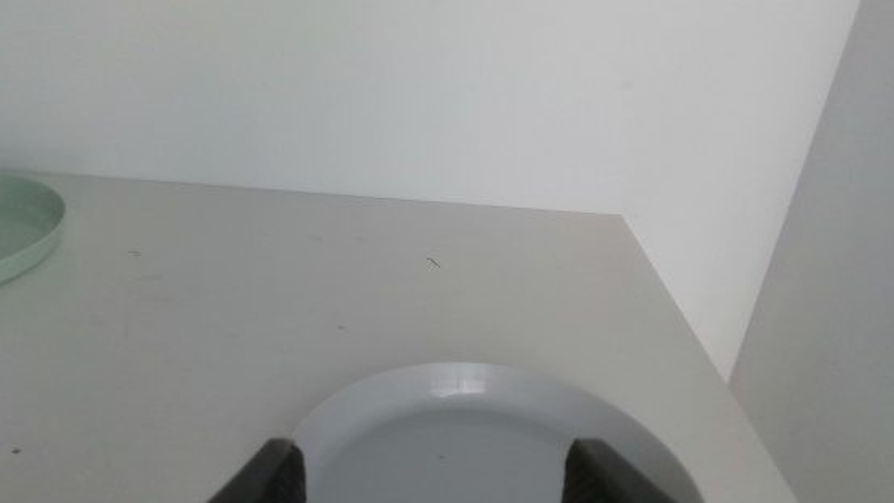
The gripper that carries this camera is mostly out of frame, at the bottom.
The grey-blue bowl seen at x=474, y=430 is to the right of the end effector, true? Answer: yes
